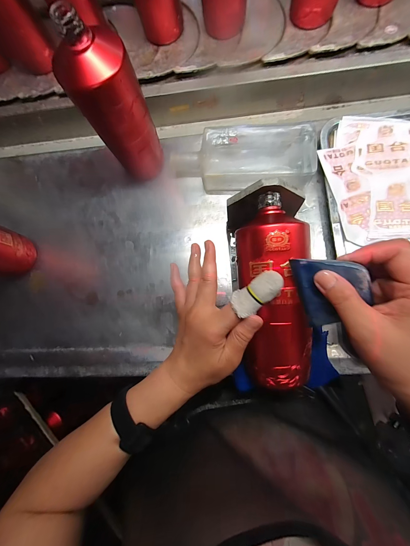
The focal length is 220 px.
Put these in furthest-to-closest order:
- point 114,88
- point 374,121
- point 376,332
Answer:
1. point 374,121
2. point 114,88
3. point 376,332

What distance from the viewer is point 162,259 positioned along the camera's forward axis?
0.390m

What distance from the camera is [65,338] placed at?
15.44 inches

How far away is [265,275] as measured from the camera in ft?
0.731

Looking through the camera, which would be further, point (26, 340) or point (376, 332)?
point (26, 340)

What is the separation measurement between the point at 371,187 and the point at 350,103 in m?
0.201

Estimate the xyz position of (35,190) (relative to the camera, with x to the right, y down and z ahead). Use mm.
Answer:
(-357, -175, 469)

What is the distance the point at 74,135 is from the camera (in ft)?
1.688

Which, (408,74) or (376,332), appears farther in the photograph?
(408,74)

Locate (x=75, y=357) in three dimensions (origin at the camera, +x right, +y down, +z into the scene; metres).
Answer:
(-0.217, 0.143, 0.375)

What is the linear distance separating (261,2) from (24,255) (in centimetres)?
63.5

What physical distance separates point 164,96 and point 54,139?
29.5 centimetres

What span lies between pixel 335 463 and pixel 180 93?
575 mm

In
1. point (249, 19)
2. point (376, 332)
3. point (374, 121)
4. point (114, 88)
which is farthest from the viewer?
point (249, 19)

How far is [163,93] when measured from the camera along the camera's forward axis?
1.310ft

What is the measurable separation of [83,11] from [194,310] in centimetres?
54.7

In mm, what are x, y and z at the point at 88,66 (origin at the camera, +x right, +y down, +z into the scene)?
(-128, -227, 245)

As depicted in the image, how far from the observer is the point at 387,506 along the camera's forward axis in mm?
180

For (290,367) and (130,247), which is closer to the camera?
(290,367)

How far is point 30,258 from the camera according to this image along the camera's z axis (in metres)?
0.413

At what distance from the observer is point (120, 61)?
250mm

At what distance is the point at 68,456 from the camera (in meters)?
0.247

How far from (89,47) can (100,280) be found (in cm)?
31.0
